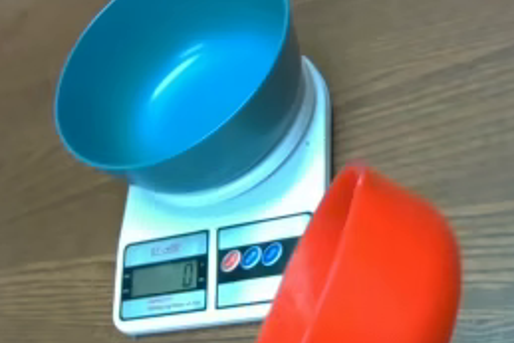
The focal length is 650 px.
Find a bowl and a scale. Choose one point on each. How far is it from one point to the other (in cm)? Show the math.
Bowl: pixel (177, 102), depth ≈ 46.5 cm
Scale: pixel (209, 240), depth ≈ 42.6 cm
Offset in the image plane ≈ 10.5 cm
Depth offset = 46.5 − 42.6 = 3.9 cm
Total distance = √(offset in the image plane² + depth offset²) = √(10.5² + 3.9²) = 11.2 cm
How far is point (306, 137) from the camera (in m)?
0.425
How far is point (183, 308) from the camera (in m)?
0.417
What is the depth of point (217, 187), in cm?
40.5
